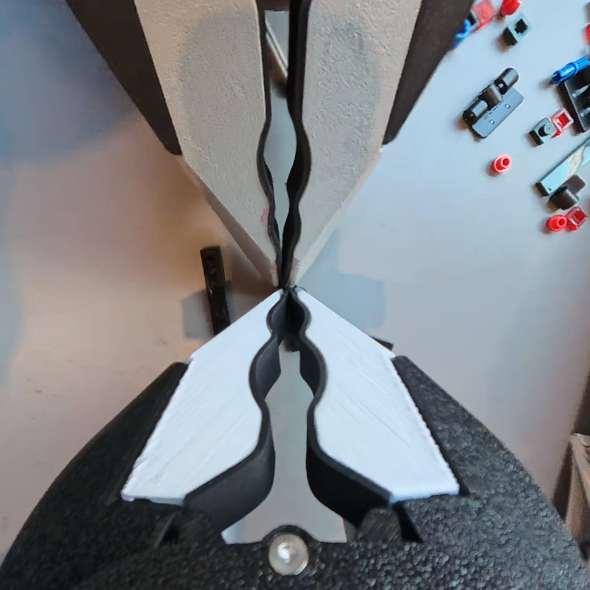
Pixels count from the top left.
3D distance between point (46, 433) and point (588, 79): 28.9 centimeters
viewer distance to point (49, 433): 15.7 centimeters
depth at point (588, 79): 16.3 centimeters
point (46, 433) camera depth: 15.7 centimeters
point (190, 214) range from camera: 15.7 centimeters
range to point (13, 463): 15.6 centimeters
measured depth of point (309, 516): 17.0 centimeters
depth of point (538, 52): 16.5 centimeters
